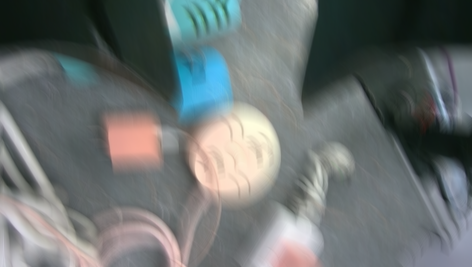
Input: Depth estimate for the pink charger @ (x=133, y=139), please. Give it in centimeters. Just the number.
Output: 21.3
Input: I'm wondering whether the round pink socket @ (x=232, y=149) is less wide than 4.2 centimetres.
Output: nope
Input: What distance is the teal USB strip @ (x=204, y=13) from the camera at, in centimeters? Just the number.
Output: 21.5
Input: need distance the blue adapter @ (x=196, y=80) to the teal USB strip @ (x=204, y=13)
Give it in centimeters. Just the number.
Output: 6.1
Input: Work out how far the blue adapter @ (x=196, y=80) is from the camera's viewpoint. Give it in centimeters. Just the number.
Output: 23.8
